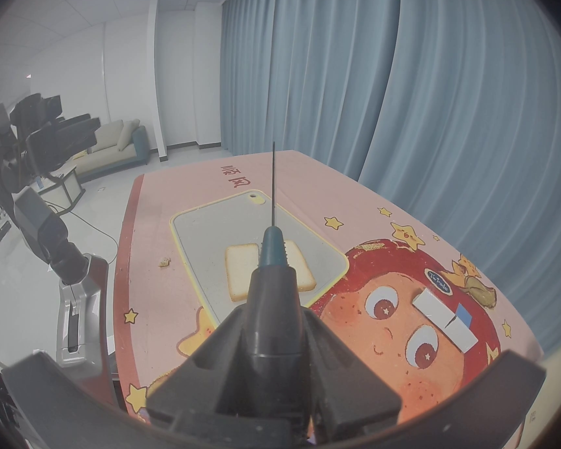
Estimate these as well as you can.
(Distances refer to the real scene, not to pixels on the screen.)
1. Could you work out the distance between the spot at pixel (373, 157) and the spot at pixel (226, 268)?
37.1 inches
2. What depth would a depth sensor at the camera report for the spot at pixel (323, 329)?
I'd say 2.6 inches.
3. How long would a straight line from the spot at pixel (149, 318) to the spot at pixel (232, 131) be?
114.5 inches or so.
